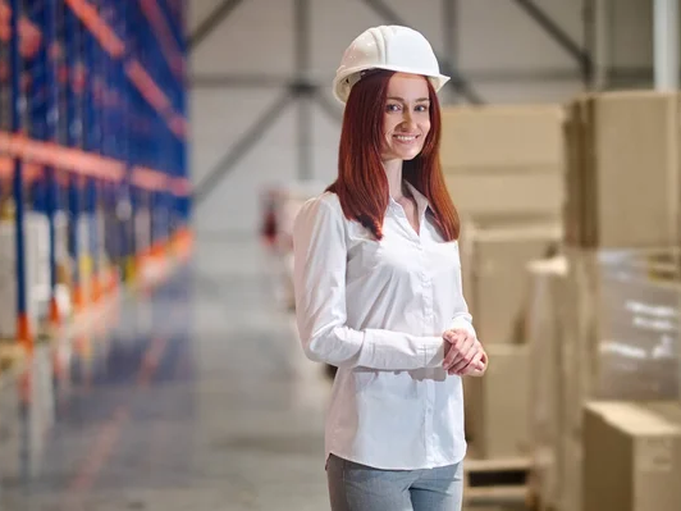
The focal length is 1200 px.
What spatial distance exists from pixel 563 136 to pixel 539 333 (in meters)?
0.79

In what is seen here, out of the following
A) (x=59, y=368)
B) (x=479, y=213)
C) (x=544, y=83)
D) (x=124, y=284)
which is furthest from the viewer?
(x=544, y=83)

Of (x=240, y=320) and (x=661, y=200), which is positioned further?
(x=240, y=320)

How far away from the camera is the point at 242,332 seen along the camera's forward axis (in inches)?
469

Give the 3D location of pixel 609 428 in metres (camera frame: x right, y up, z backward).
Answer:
(0.82, -0.52, -3.62)

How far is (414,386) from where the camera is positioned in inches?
92.7

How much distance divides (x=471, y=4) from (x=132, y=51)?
1416 centimetres

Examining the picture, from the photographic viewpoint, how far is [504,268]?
5.16 metres

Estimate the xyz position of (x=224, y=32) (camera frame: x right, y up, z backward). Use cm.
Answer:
(-322, 620, -3327)

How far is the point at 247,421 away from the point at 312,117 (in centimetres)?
2648

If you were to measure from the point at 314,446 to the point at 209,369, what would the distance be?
3.09m

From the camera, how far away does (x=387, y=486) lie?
2.33m

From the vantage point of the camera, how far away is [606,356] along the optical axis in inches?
160

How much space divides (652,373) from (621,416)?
426 millimetres

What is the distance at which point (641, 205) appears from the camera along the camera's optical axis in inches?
157

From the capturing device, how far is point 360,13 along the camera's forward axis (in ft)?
109

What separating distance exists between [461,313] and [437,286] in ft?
0.41

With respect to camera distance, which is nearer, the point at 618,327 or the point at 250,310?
the point at 618,327

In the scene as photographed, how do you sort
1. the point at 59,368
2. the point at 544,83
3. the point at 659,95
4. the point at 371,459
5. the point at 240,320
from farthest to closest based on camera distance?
the point at 544,83 > the point at 240,320 > the point at 59,368 > the point at 659,95 > the point at 371,459

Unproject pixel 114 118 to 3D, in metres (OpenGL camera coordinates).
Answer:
(-3.59, 2.18, -19.00)

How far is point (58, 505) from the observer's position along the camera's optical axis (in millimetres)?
5327

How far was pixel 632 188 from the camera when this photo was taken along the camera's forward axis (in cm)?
398
